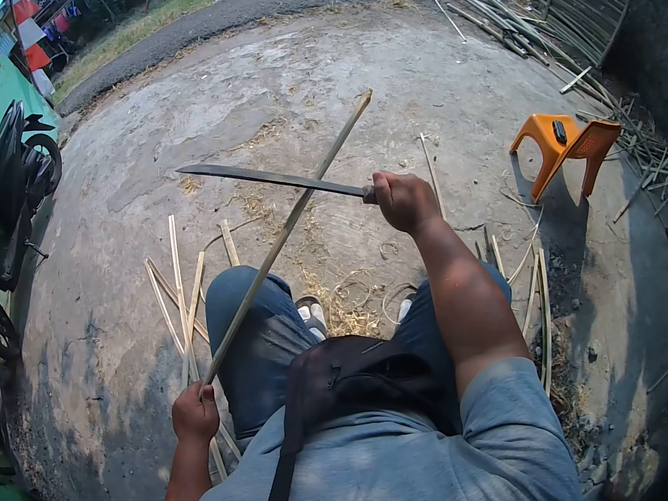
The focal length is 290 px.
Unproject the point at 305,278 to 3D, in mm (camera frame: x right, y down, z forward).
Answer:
(-87, 85, 872)

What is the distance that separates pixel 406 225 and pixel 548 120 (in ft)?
3.048

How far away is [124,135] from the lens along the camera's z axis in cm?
123.3

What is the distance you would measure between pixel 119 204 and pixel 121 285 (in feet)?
1.342

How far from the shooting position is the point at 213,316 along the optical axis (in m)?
0.459

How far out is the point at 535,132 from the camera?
2.596 feet

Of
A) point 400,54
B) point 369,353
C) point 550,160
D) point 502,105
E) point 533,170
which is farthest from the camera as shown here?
point 400,54

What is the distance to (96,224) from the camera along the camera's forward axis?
0.971m

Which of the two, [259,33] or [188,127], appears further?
[259,33]

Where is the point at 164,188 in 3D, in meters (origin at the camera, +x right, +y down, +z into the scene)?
(-0.722, -0.265, 1.034)

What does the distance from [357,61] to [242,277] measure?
138.8 cm

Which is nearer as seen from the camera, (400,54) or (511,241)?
(511,241)

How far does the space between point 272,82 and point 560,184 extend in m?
1.456

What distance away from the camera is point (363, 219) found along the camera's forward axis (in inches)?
36.25

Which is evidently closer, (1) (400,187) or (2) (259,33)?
(1) (400,187)

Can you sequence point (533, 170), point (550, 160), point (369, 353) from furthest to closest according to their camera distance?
point (533, 170)
point (550, 160)
point (369, 353)

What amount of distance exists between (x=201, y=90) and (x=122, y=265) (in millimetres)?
1101

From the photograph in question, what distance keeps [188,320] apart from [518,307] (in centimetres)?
106.2

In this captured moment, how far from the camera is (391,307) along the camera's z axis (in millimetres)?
824

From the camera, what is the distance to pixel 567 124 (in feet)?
2.439

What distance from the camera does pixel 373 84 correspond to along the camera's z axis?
46.64 inches

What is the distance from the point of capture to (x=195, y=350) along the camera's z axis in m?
0.772

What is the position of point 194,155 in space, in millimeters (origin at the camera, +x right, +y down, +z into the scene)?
(-612, -417, 1091)
